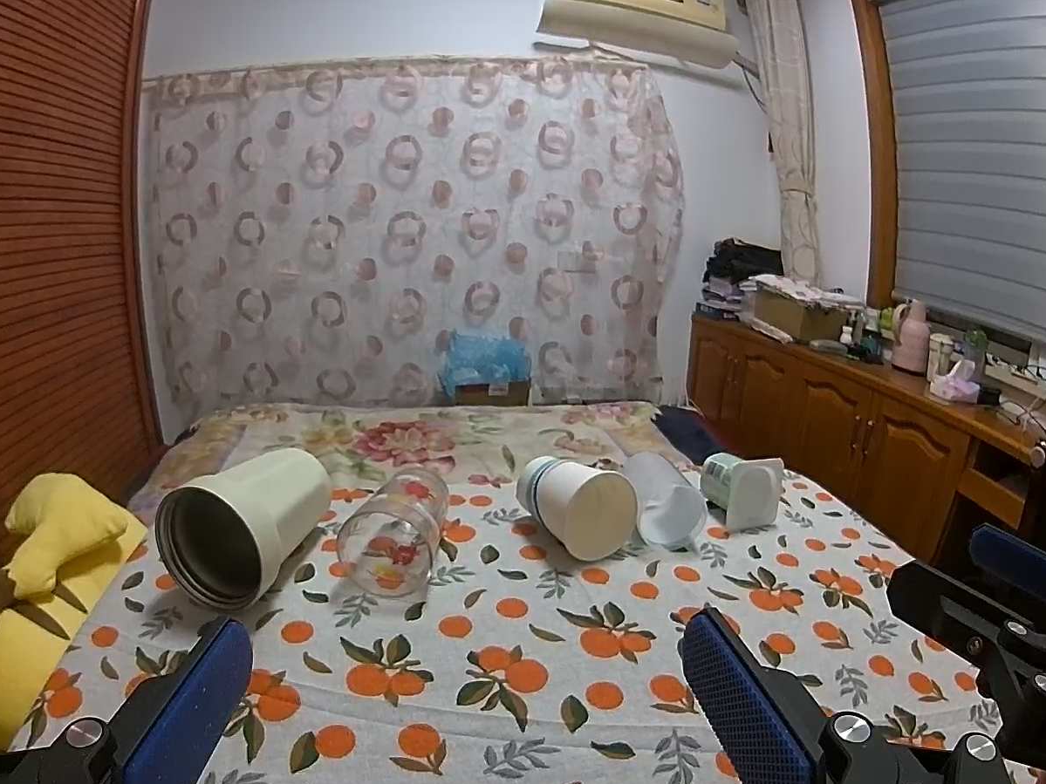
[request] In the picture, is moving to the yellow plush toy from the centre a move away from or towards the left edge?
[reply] Towards.
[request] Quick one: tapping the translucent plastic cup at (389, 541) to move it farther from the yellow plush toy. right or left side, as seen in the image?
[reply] Left.
